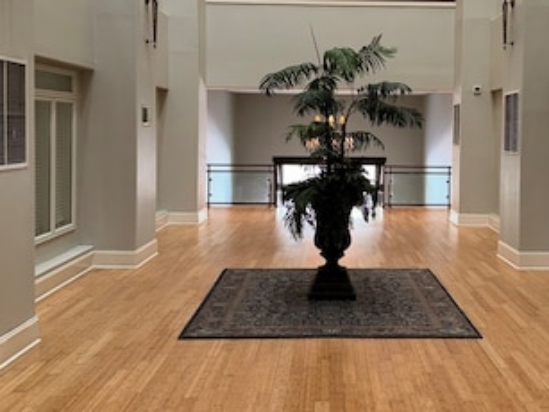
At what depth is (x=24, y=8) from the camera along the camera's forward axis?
205 inches

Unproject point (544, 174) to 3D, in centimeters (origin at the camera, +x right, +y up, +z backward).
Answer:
(318, 36, -801)

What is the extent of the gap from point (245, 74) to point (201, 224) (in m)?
2.90

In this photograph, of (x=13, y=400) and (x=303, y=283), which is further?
(x=303, y=283)

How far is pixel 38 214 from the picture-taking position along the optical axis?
24.5 ft

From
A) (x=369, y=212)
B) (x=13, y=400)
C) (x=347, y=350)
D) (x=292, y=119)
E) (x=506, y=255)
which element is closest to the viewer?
(x=13, y=400)

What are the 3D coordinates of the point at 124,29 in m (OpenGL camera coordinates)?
(-1.70, 2.02, -8.17)

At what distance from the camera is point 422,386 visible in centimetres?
454

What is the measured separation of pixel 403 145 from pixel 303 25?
5640 millimetres

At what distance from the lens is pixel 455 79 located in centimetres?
1217

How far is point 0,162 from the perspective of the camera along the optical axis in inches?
195

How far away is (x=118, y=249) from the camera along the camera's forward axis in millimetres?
8504

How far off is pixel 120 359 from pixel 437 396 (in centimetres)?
225

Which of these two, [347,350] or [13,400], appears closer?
[13,400]

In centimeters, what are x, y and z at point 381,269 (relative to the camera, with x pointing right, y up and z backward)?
(127, -74, -826)

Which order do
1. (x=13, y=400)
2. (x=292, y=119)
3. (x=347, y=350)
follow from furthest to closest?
(x=292, y=119) → (x=347, y=350) → (x=13, y=400)

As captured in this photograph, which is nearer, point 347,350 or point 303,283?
point 347,350

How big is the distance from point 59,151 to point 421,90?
7.08 meters

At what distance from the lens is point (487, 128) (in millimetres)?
11385

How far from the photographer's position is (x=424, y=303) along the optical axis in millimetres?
6601

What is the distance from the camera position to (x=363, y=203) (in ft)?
22.3

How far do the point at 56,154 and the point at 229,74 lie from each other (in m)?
5.54

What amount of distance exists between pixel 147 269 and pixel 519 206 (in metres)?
4.40
